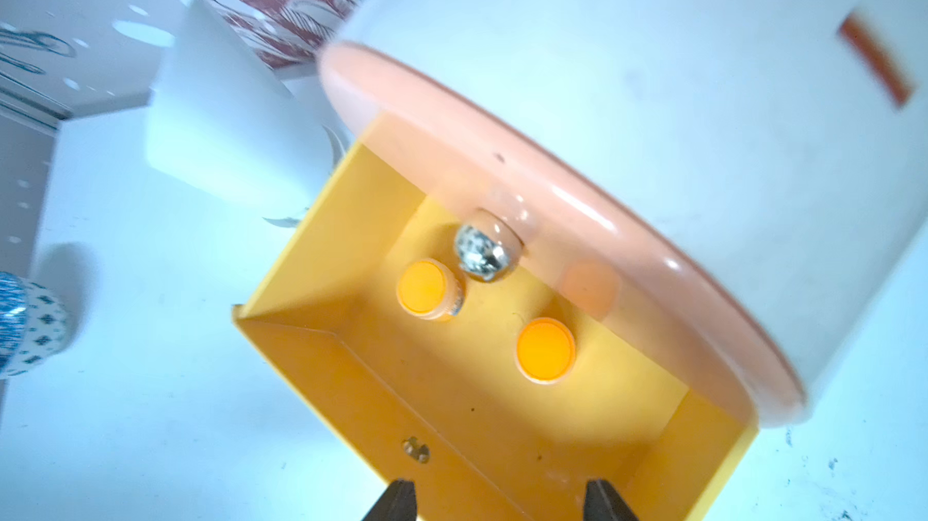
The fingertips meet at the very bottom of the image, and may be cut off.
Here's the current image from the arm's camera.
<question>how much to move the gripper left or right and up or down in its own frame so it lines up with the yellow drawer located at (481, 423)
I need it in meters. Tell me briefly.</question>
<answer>You'd move 0.011m to the left and 0.075m down.</answer>
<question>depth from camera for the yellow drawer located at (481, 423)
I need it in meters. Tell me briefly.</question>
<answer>Estimated at 0.219m.</answer>
